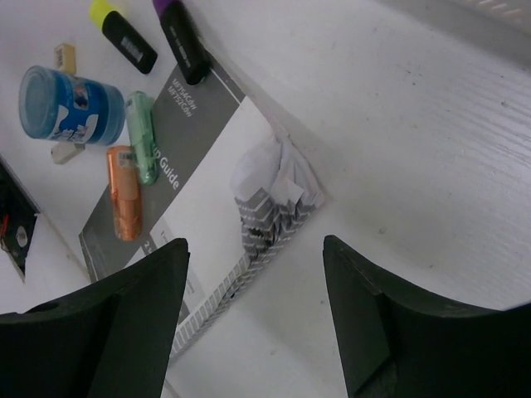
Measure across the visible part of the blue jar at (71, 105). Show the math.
Physical span ≈ 5.9 cm
Edge pixels: (68, 140), (74, 76)
Apparent span = √((74 - 68)² + (140 - 76)²) = 64 px
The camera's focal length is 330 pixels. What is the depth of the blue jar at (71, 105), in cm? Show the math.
Distance from the camera = focal length × physical span / apparent span = 330 × 5.9 / 64 = 30.4 cm
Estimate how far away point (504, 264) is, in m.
0.166
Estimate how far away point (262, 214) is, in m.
0.190
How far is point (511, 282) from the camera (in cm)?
16.4
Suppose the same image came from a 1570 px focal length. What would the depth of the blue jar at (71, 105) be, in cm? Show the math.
Distance from the camera = focal length × physical span / apparent span = 1570 × 5.9 / 64 = 144.7 cm
